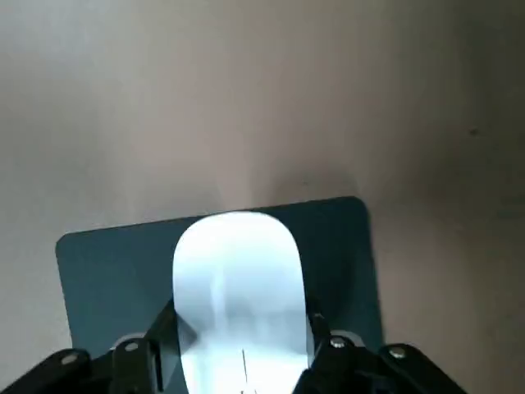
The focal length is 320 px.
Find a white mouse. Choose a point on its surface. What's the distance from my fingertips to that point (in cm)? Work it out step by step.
Where the fingertips would meet: pixel (246, 309), depth ≈ 15.6 cm
White mouse: pixel (239, 287), depth ≈ 13.6 cm
Ahead = object depth - fingertip depth = 13.6 - 15.6 = -2.0 cm
Right of the fingertips ≈ -0.2 cm
Down from the fingertips ≈ -1.6 cm
Total distance = sqrt(ahead^2 + right^2 + down^2) = sqrt((-2.0)^2 + (-0.2)^2 + (-1.6)^2) = 2.6 cm
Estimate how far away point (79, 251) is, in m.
0.215
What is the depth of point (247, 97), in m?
0.200
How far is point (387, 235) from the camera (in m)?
0.196
